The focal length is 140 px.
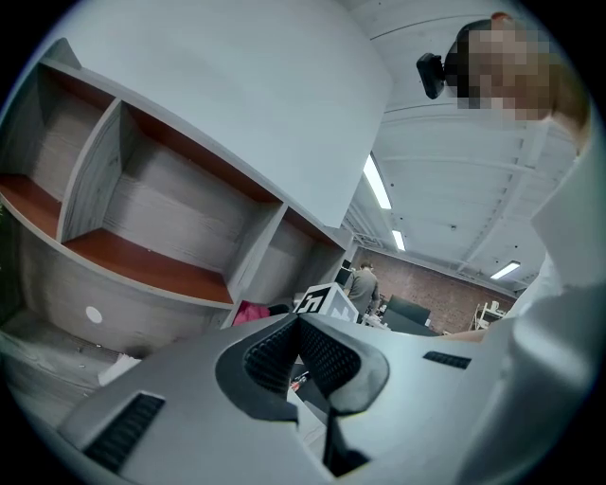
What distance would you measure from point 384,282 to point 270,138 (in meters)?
5.51

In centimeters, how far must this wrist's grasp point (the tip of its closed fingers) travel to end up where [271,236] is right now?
16.5

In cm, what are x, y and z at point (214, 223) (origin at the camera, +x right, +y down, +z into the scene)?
(-20.1, -4.4, 29.4)

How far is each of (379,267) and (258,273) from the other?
17.963 feet

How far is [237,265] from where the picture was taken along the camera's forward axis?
279 millimetres

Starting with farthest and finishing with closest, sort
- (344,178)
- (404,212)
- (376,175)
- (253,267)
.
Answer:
(404,212)
(376,175)
(344,178)
(253,267)

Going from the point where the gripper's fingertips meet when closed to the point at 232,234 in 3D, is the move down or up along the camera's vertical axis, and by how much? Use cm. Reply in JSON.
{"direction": "up", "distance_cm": 7.2}

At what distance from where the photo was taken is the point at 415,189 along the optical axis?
197.7 cm

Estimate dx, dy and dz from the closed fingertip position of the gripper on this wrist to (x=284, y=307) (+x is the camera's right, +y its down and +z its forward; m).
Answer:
(-0.044, 0.076, 0.157)

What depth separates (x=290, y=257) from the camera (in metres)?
0.46

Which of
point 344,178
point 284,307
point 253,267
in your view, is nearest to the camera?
point 253,267

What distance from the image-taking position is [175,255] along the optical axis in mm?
252

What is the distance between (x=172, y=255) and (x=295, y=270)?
36.0cm

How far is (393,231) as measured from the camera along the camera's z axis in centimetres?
300.4

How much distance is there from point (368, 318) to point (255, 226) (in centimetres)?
228.3

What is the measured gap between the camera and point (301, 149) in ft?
1.27

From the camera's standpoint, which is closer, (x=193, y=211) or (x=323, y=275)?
(x=193, y=211)

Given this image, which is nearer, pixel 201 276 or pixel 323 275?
pixel 201 276

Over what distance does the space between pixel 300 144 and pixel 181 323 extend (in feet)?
1.98

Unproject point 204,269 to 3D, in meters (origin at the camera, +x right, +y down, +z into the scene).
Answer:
(-0.233, 0.065, 0.295)

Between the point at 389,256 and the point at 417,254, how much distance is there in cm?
99.8

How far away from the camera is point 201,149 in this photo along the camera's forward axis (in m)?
0.16

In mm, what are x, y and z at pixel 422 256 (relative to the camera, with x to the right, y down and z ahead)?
(3945, 463, 3862)

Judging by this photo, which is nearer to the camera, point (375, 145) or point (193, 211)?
point (193, 211)

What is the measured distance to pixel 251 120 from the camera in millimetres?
276

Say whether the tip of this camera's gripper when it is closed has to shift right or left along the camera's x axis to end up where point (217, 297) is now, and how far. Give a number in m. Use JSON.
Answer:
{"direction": "left", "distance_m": 0.159}

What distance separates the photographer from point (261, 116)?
287 millimetres
